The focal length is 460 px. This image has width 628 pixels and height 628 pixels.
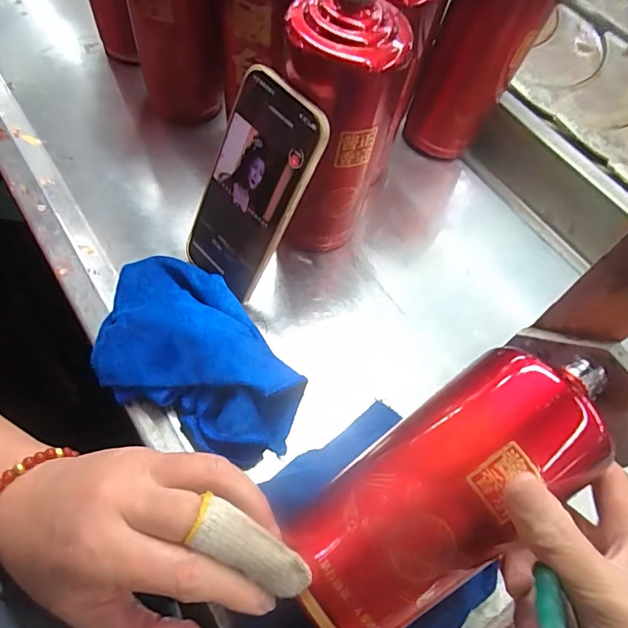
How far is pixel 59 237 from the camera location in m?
0.401

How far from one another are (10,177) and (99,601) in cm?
38.8

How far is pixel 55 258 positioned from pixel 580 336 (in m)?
0.392

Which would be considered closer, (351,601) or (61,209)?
(351,601)

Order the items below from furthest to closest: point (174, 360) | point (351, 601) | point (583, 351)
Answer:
1. point (174, 360)
2. point (583, 351)
3. point (351, 601)

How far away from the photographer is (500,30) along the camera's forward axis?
1.422ft

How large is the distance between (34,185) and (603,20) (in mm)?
653

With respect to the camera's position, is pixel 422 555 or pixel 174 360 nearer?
pixel 422 555

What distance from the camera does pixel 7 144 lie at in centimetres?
44.9

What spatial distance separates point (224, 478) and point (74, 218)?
1.062 feet

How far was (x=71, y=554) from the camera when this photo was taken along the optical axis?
174mm

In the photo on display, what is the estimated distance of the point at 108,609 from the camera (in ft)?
0.630

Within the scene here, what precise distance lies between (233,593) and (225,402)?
146mm

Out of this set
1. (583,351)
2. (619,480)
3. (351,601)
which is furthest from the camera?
(583,351)

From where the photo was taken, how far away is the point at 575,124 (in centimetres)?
51.2

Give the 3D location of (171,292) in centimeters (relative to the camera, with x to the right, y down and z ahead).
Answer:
(-11.2, -1.5, 36.2)

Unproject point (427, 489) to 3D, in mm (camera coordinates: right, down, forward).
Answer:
(53, 83, 207)

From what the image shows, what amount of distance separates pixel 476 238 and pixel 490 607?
0.318m

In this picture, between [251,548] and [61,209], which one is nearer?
[251,548]

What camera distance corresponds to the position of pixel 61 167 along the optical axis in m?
0.455

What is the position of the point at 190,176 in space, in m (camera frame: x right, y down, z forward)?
(-0.121, -0.130, 0.469)

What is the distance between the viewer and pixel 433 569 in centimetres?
19.8

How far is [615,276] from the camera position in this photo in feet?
0.800
